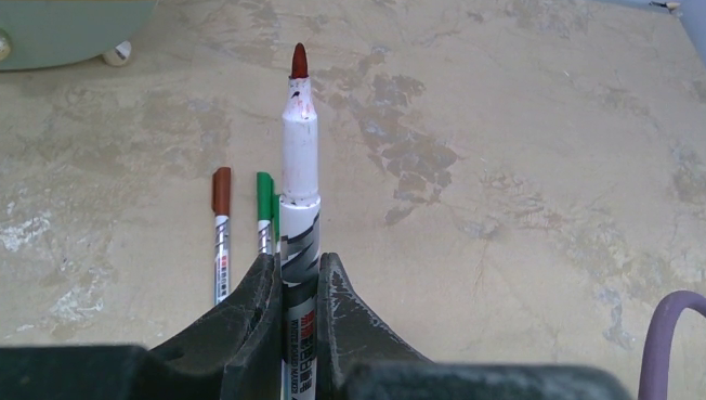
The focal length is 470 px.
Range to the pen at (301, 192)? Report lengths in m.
0.105
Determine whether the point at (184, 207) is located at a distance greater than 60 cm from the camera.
Nope.
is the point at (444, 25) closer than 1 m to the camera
Yep.
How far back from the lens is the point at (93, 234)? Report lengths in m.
0.326
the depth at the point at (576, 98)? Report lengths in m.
0.579
